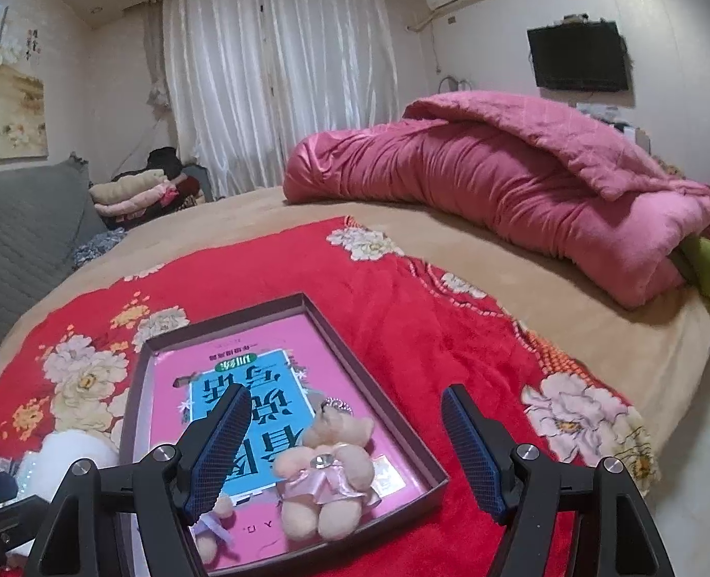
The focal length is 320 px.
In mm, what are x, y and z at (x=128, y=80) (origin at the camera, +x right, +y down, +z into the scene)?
(-1991, -1900, 1806)

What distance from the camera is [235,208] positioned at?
1263mm

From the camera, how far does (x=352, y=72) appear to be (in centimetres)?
253.8

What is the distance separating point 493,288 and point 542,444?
0.868ft

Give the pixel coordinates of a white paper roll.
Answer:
(72,455)

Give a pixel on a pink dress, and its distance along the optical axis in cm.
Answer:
[329,471], 16.5 cm

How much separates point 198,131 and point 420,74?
231.5cm

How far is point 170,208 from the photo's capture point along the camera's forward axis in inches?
65.88

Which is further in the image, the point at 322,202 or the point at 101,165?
the point at 101,165

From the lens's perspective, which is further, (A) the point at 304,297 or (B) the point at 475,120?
(B) the point at 475,120

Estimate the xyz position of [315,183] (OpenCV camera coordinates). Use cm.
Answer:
(-13.6, -36.4, 105.2)

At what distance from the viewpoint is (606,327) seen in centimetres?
29.6

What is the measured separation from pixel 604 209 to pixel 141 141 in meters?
3.052

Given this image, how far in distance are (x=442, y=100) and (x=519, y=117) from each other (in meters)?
0.246

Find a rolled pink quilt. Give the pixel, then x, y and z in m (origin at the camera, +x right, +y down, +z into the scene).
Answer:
(508,184), at (0.281, -0.193, 0.509)

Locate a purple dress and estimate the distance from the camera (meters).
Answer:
[211, 521], 0.141 meters

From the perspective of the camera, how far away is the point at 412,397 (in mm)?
253

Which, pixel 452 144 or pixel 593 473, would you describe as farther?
pixel 452 144

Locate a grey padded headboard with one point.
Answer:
(5, 230)

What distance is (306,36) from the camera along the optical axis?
2217 mm

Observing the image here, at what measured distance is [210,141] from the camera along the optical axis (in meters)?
2.311

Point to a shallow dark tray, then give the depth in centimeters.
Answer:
[386,414], 23.3 centimeters

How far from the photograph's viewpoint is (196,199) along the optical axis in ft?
6.568
